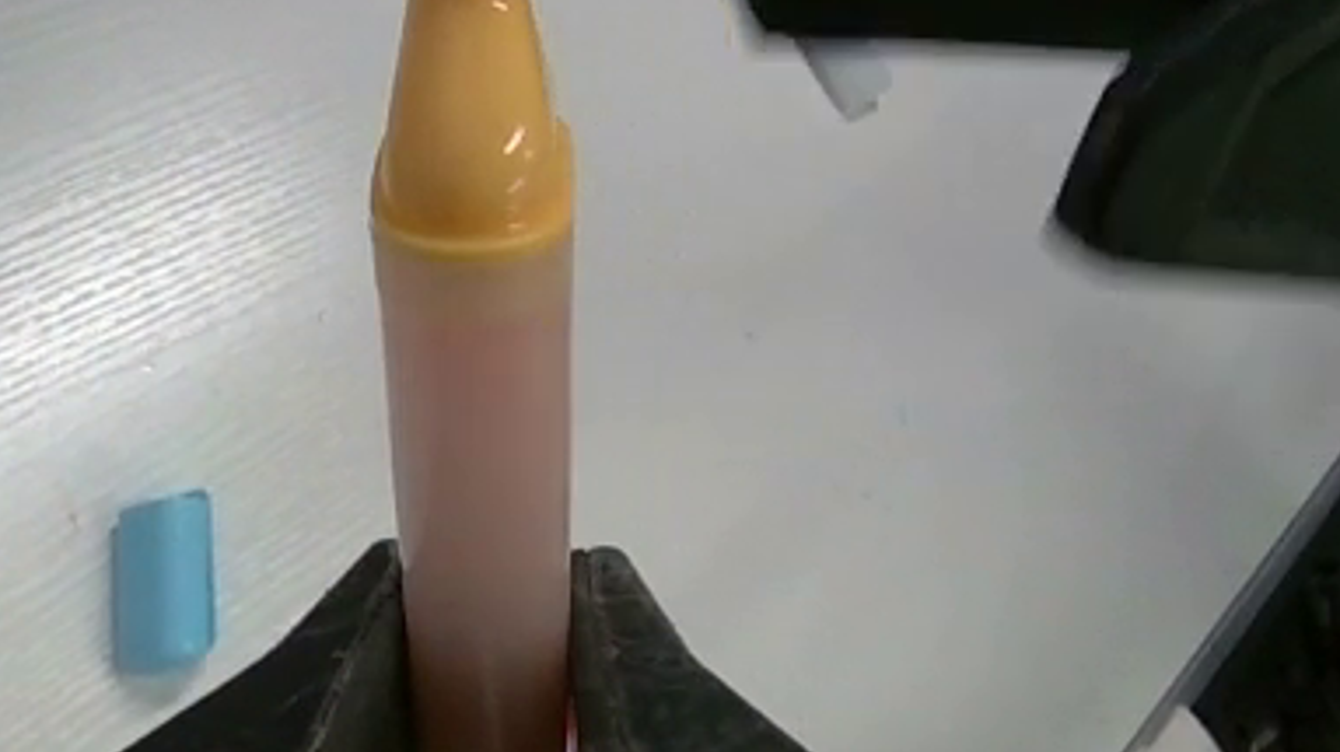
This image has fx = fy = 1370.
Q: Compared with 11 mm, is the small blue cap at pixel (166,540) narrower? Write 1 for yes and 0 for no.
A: 0
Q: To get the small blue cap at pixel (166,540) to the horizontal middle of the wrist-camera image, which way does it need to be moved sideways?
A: right
